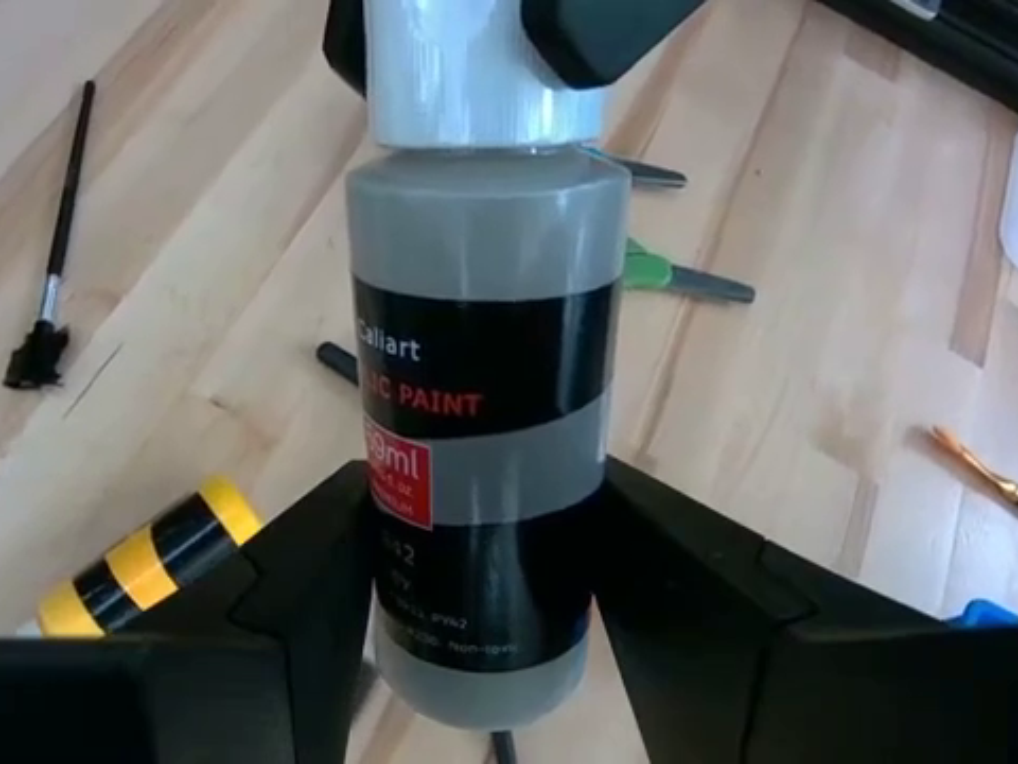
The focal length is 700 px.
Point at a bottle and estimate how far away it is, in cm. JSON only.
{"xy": [488, 209], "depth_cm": 7.0}
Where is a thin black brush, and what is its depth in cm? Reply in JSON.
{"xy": [32, 370], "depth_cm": 27.2}
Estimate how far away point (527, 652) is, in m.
0.091
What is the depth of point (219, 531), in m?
0.243
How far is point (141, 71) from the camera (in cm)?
33.3
